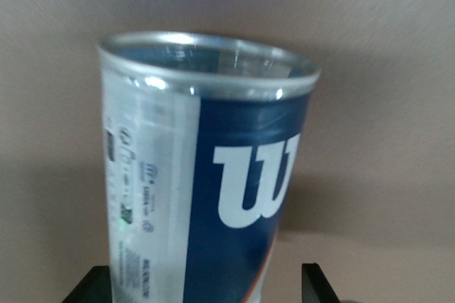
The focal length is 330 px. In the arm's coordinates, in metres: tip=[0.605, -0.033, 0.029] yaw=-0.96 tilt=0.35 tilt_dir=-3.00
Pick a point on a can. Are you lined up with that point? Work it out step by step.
Can: pixel (204, 110)
Going straight down, the gripper lands at: (206, 269)
Offset right in the image ~ 0.010 m
Offset up in the image ~ 0.094 m
Image right, in the arm's axes = (cos(yaw), sin(yaw)) = (cos(-0.96), sin(-0.96)) = (0.574, -0.819)
Image up, in the arm's axes = (-sin(yaw), cos(yaw)) = (0.819, 0.574)
Move = offset right * image right + offset up * image up = 0.010 * (0.574, -0.819) + 0.094 * (0.819, 0.574) = (0.083, 0.046) m
Goal = tip + move = (0.605, -0.033) + (0.083, 0.046) = (0.688, 0.013) m
Distance to move = sqrt(0.083**2 + 0.046**2) = 0.095 m
Lined up (within 0.02 m)? 0.095 >= 0.02, so no
